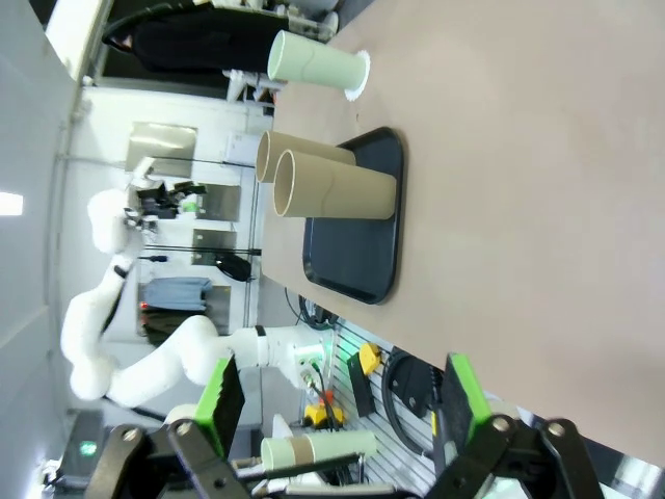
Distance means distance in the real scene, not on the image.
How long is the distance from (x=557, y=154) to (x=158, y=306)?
419.6 centimetres

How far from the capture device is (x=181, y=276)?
4.094 meters

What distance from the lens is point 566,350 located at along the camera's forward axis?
27.3cm

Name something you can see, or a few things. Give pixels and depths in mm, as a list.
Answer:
- coaster (366, 57): 615 mm

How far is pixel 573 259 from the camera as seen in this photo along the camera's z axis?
27.5 centimetres

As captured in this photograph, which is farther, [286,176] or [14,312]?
[14,312]

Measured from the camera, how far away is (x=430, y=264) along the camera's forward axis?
17.76 inches

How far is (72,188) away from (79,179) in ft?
0.459

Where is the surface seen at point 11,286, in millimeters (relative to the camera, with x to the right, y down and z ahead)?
(-2824, 240, 2405)

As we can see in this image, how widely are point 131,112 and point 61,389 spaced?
11.259 ft

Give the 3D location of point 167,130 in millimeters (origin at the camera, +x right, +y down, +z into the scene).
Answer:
(-1943, -1491, 3902)

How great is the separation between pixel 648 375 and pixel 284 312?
363.8 centimetres

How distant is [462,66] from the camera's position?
39.6cm

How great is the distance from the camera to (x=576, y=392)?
0.258 meters

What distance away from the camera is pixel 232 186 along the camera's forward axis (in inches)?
167.74

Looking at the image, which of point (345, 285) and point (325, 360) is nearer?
point (345, 285)

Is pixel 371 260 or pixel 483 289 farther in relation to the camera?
pixel 371 260

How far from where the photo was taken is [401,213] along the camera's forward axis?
507 millimetres
